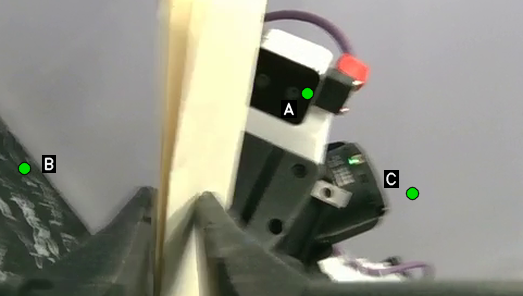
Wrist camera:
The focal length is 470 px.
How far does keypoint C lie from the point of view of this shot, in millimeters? 836 millimetres
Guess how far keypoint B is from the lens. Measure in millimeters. 791 millimetres
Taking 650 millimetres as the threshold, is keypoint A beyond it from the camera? no
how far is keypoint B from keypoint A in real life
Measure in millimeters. 699 millimetres
